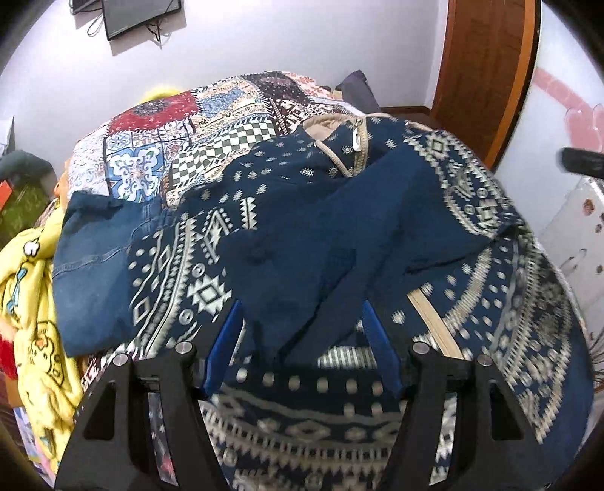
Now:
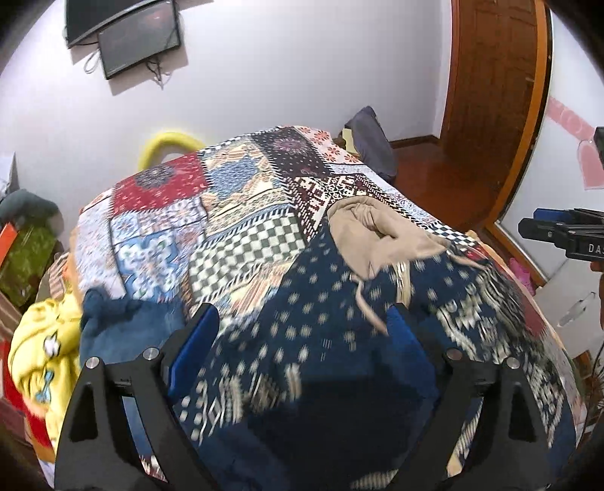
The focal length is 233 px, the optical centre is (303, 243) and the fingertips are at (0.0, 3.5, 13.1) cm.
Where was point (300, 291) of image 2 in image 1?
[266, 150]
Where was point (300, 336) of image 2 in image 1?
[260, 174]
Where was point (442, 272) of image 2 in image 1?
[400, 130]
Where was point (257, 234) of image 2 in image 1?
[237, 133]
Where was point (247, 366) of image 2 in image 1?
[205, 212]
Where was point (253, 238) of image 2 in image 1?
[232, 136]
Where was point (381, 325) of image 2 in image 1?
[339, 161]
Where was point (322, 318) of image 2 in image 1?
[283, 163]
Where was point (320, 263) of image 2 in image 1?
[289, 139]
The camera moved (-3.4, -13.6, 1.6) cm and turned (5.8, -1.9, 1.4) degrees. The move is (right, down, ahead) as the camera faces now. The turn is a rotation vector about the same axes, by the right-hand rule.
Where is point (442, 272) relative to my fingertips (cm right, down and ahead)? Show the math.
Match in image 1: (400, 130)
Lens distortion: too large to triangulate
Depth ≈ 21.1 cm
Right of the camera ≈ 14.6 cm
Down from the camera ≈ 3.0 cm
Offset = (right, down, depth) - fingertips = (14.6, 3.0, 21.1) - (0.0, 3.5, 13.1) = (14.6, -0.5, 8.0) cm
Is that point where the fingertips would close? no
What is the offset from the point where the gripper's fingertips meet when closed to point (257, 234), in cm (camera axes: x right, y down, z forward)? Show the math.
Match in image 1: (237, 133)
Lens distortion: too large to triangulate
Depth ≈ 36.7 cm
Right of the camera = (x - centre x) × depth / focal length = (257 - 303) × 36.7 / 233 = -7.2 cm
Down from the camera = (y - centre y) × depth / focal length = (234 - 243) × 36.7 / 233 = -1.4 cm
Offset = (right, down, depth) - fingertips = (-7.2, -1.4, 36.7) - (0.0, 3.5, 13.1) = (-7.2, -4.9, 23.6) cm
Is that point where the fingertips would close? no
